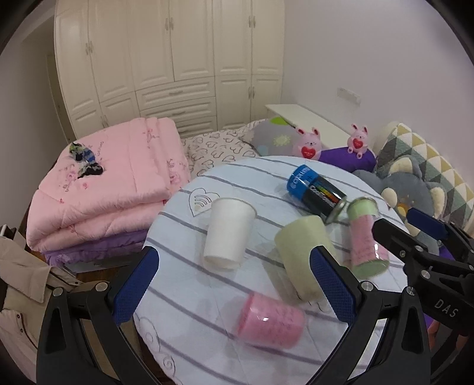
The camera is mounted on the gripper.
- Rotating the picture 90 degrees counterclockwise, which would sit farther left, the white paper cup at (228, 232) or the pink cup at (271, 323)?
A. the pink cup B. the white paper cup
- B.
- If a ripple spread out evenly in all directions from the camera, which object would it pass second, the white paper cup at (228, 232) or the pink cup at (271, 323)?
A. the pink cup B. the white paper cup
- B.
